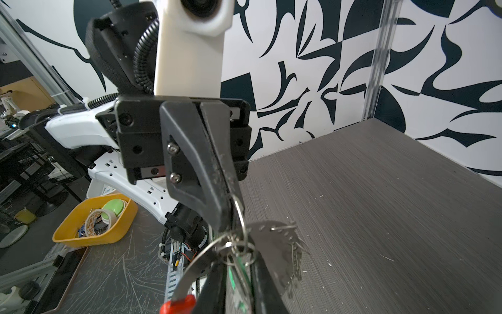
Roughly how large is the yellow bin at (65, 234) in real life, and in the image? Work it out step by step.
Physical span ~ 25.4 cm
Edge pixels: (60, 224), (134, 215)
Span in pixels = sqrt((134 - 60)**2 + (224 - 215)**2) = 75 px
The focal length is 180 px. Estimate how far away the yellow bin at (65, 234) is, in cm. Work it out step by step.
Depth = focal length * physical span / span in pixels = 180 * 25.4 / 75 = 61.0 cm
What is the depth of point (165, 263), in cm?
48.3
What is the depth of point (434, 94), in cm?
52.5
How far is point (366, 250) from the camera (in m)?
0.393
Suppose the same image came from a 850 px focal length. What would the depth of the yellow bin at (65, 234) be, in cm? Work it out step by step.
Depth = focal length * physical span / span in pixels = 850 * 25.4 / 75 = 287.9 cm
